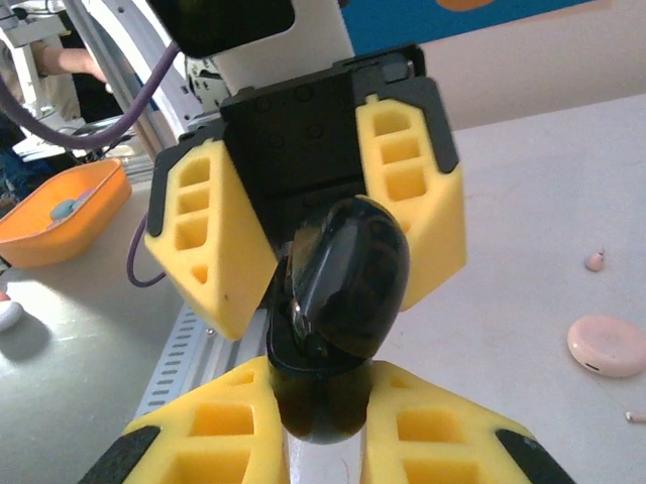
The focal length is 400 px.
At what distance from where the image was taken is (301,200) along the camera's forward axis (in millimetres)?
167

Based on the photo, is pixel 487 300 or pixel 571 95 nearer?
pixel 487 300

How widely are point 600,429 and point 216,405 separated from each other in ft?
0.96

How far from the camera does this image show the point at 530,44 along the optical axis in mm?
617

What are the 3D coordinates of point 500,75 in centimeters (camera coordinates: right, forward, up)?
(29.5, 64.9, 27.6)

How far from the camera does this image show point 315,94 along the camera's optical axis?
0.14 metres

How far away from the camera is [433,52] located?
63.4 centimetres

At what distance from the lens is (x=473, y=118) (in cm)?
69.6

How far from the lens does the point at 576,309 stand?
1.096 feet

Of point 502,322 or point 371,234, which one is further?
point 502,322

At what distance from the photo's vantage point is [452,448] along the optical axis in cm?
5.8

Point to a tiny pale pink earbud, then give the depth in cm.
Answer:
[595,260], 35.6 cm

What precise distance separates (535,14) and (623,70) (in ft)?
0.59

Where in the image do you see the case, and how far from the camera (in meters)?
(343,291), 0.065 meters

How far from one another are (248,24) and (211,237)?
0.222ft

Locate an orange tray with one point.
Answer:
[61,212]

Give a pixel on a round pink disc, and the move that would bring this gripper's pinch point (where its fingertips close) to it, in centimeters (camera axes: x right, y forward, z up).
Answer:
(606,346), offset (20.4, 18.9, -4.2)

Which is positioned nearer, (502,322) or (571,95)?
(502,322)

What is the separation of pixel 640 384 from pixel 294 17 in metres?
0.33

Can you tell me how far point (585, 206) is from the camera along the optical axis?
428 millimetres

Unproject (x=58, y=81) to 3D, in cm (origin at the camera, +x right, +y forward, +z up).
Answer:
(-76.3, 113.8, 46.7)
